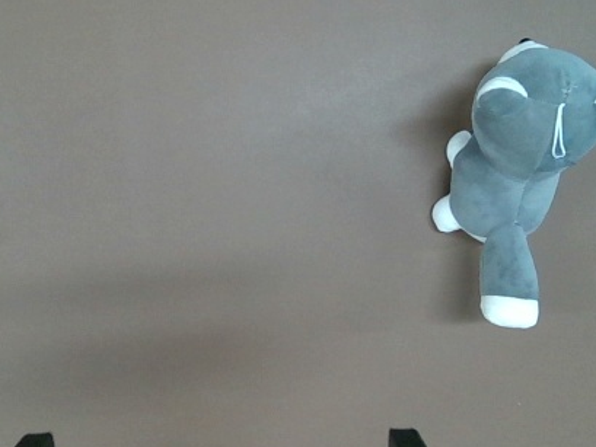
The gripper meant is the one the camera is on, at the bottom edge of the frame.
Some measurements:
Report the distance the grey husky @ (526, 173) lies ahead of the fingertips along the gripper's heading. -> 14.1 inches
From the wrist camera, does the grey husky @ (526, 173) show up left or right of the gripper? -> right
